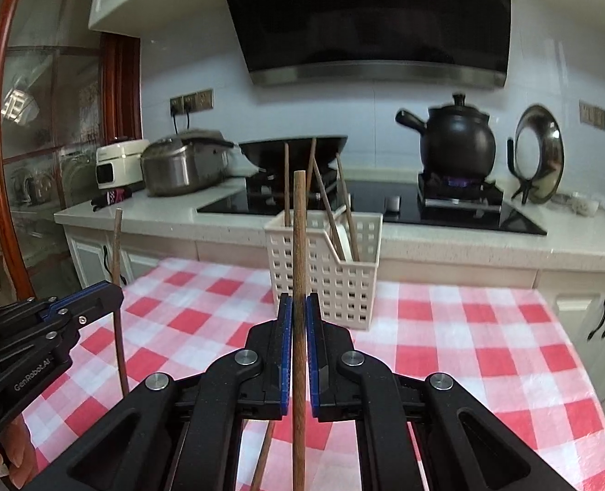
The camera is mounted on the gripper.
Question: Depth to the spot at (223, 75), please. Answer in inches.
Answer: 39.9

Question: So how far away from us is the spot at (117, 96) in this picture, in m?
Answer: 1.108

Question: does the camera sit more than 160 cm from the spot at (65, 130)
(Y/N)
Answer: N

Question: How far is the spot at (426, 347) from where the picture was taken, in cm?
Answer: 33.6

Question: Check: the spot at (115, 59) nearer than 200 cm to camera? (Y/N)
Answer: Y

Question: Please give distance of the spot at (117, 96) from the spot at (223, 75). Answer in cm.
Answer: 65.0

